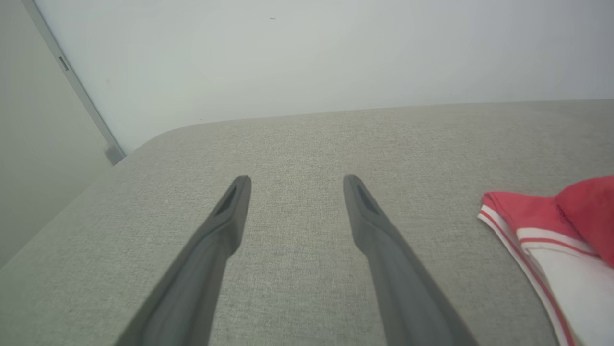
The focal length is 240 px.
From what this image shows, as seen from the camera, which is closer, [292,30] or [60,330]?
[60,330]

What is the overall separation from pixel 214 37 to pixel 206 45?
0.03 metres

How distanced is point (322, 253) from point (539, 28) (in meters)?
0.70

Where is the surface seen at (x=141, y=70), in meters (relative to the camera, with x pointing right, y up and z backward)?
(-0.472, 0.271, -0.649)

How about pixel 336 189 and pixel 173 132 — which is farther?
pixel 173 132

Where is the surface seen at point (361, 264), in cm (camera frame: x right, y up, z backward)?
(4.4, -8.0, -18.7)

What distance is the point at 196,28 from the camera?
0.57 metres

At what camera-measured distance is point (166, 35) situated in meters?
0.59

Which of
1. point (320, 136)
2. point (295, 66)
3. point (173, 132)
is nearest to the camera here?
point (320, 136)

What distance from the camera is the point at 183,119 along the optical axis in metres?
0.73

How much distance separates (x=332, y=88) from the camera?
2.035 feet

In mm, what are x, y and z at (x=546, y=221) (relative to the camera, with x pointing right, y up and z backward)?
(180, -42, -166)

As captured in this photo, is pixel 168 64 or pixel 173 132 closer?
pixel 173 132

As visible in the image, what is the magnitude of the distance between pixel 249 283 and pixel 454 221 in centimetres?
18.5

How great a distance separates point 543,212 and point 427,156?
125mm

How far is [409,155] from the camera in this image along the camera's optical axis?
0.947 feet

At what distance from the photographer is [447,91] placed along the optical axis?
594 millimetres

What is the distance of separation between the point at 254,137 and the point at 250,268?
0.792 feet

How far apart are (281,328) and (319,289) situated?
0.04 meters

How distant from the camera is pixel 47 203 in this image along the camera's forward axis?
61.4 cm

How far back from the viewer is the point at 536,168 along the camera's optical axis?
0.791 ft

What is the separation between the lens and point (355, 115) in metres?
0.43

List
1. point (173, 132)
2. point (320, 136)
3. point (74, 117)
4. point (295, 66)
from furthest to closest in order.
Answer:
point (74, 117) > point (295, 66) > point (173, 132) > point (320, 136)
